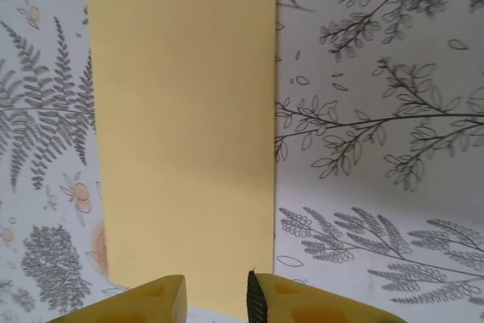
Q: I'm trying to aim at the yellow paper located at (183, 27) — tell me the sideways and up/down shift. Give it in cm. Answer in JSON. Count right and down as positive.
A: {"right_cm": -1.4, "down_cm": -6.4}
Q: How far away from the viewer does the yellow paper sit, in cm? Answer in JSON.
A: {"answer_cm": 14.4}
